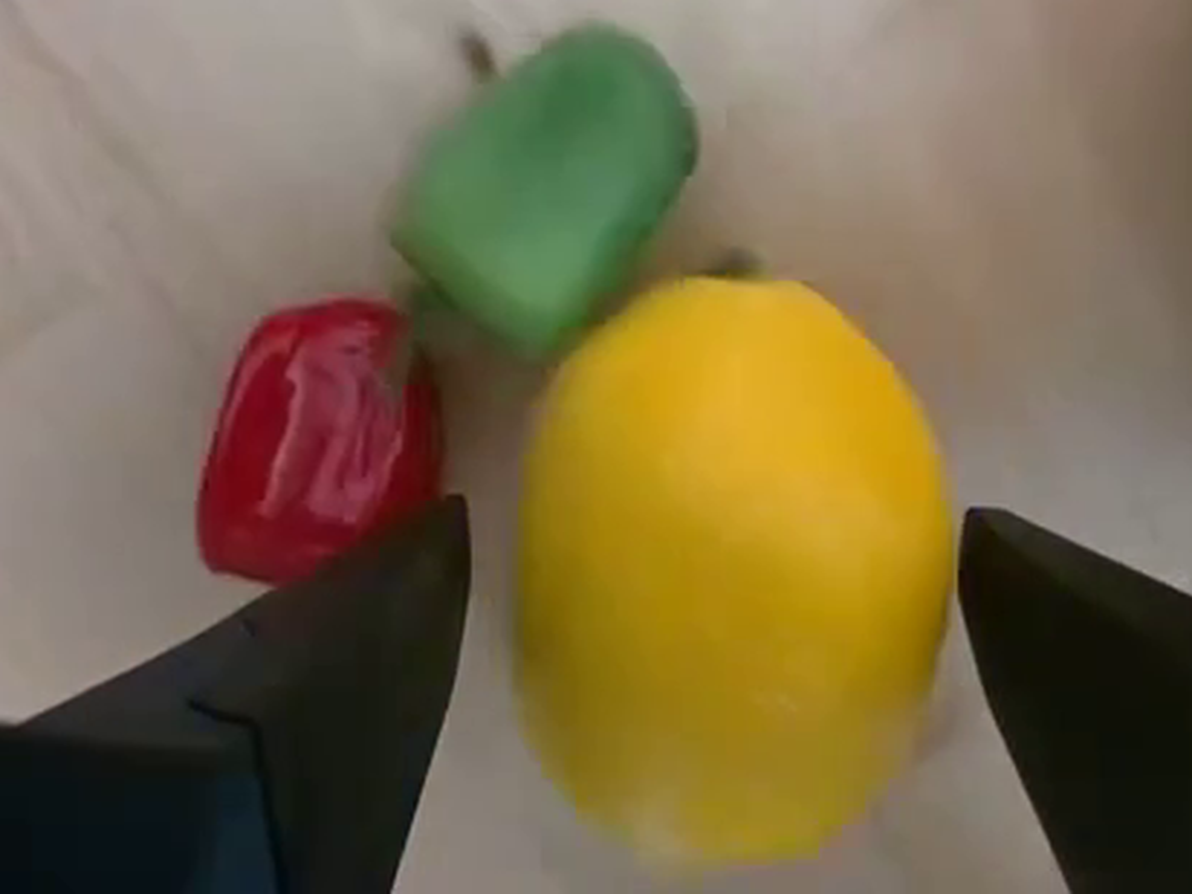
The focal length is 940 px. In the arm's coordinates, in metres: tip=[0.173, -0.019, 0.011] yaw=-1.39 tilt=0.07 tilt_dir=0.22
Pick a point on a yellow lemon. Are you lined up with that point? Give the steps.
Yellow lemon: pixel (727, 562)
Where the gripper would land: (729, 540)
Error right in the picture ≈ -0.002 m
Error up in the picture ≈ 0.009 m (as if seen from straight overhead; perspective puts the point's pixel below the landing spot)
Picture right, in the arm's axes = (cos(yaw), sin(yaw)) = (cos(-1.39), sin(-1.39)) = (0.180, -0.984)
Picture up, in the arm's axes = (-sin(yaw), cos(yaw)) = (0.984, 0.180)
Move = error right · picture right + error up · picture up = -0.002 · (0.180, -0.984) + 0.009 · (0.984, 0.180) = (0.008, 0.004) m
New position = tip + move = (0.173, -0.019) + (0.008, 0.004) = (0.181, -0.015) m
Distance to move = √(0.008² + 0.004²) = 0.009 m
Lined up (within 0.02 m)? 0.009 < 0.02, so yes
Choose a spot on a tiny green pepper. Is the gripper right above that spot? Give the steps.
Tiny green pepper: pixel (551, 186)
Where the gripper would land: (729, 540)
Error right in the picture ≈ -0.020 m
Error up in the picture ≈ 0.040 m
Picture right, in the arm's axes = (cos(yaw), sin(yaw)) = (cos(-1.39), sin(-1.39)) = (0.180, -0.984)
Picture up, in the arm's axes = (-sin(yaw), cos(yaw)) = (0.984, 0.180)
Move = error right · picture right + error up · picture up = -0.020 · (0.180, -0.984) + 0.040 · (0.984, 0.180) = (0.036, 0.027) m
New position = tip + move = (0.173, -0.019) + (0.036, 0.027) = (0.209, 0.008) m
Distance to move = √(0.036² + 0.027²) = 0.045 m
Lined up (within 0.02 m)? 0.045 ≥ 0.02, so no
